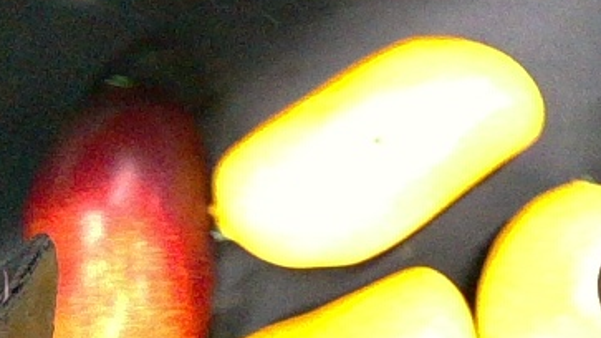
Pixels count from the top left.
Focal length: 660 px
- the red-orange mango left or right of hand: left
- the red-orange mango depth (from camera): 21.1 cm
